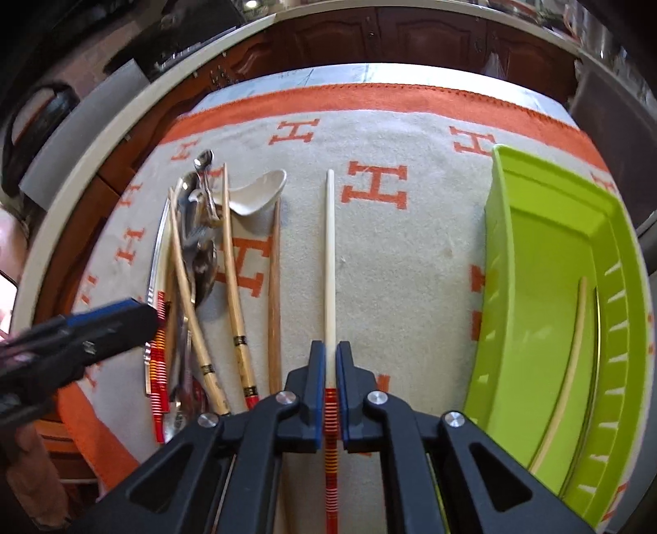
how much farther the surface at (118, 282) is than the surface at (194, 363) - 5.5 centimetres
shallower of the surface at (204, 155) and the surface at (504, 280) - the surface at (504, 280)
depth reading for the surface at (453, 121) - 18.3 centimetres
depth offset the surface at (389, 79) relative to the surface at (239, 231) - 6.1 centimetres
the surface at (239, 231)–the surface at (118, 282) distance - 16.5 centimetres
